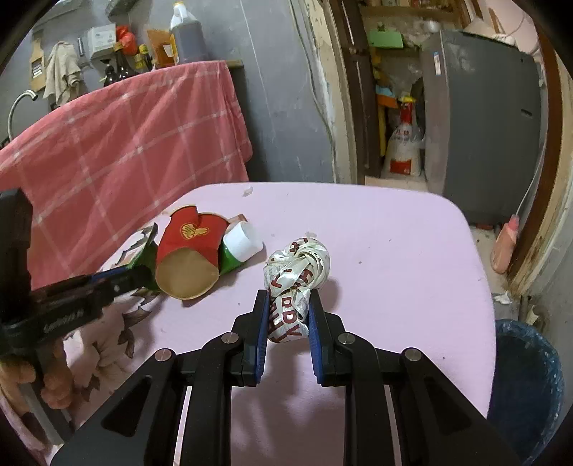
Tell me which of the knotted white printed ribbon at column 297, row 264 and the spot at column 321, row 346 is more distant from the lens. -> the knotted white printed ribbon at column 297, row 264
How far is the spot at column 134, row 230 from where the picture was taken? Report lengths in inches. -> 12.4 inches
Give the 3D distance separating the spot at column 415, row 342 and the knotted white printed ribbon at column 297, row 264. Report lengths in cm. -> 8.8 centimeters
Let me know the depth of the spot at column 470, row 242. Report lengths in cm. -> 14.9 centimeters
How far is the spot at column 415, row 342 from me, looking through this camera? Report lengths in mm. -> 104 millimeters
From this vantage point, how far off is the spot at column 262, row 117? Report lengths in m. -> 0.541 meters
